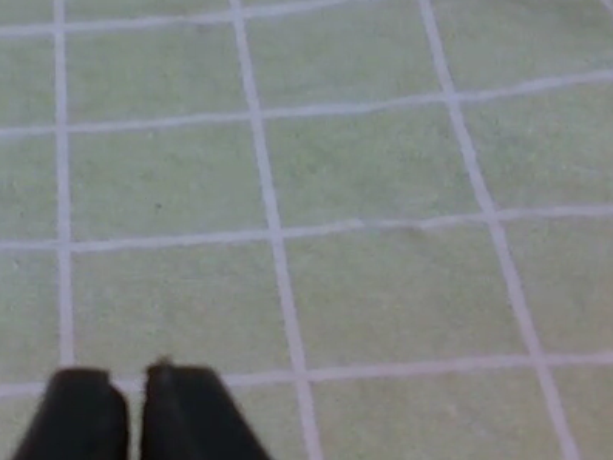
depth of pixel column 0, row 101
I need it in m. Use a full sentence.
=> Measured from the camera, pixel column 0, row 101 is 0.365 m away.
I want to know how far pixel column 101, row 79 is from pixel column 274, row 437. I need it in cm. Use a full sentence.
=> In the real scene, pixel column 101, row 79 and pixel column 274, row 437 are separated by 12.3 cm, point to point.
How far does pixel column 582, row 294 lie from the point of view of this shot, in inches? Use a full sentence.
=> The camera sees pixel column 582, row 294 at a depth of 13.0 in.
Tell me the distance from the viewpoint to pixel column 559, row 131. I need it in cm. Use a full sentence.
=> The distance from the camera to pixel column 559, row 131 is 36.7 cm.
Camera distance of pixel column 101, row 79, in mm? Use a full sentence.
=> The estimated depth of pixel column 101, row 79 from the camera is 373 mm.
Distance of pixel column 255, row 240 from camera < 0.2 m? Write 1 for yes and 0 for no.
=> 0
